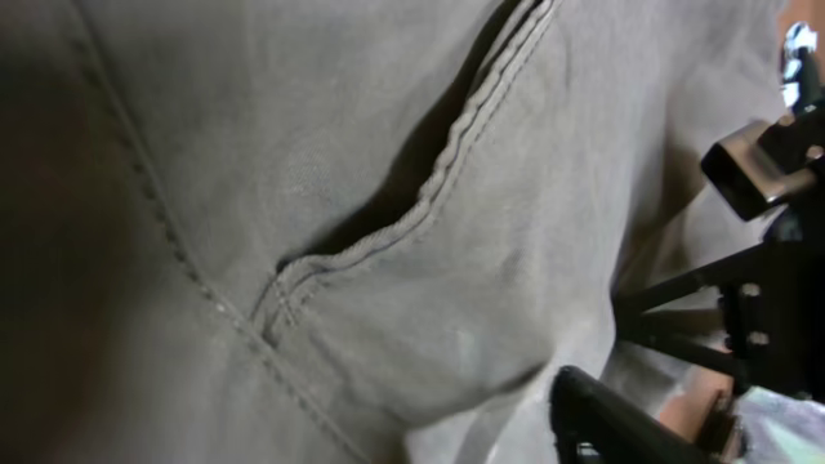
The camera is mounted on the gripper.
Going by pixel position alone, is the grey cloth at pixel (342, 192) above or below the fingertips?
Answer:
In the picture, the grey cloth at pixel (342, 192) is above the fingertips.
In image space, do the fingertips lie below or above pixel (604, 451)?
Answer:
The fingertips appear above pixel (604, 451) in the picture.
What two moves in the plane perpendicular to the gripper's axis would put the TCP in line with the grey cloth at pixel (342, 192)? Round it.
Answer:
Aligning the claw with the grey cloth at pixel (342, 192) in the tool frame takes 2 centimetres left and 3 centimetres up.
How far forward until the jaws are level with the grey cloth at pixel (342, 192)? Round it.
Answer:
The grey cloth at pixel (342, 192) is 3 centimetres ahead.
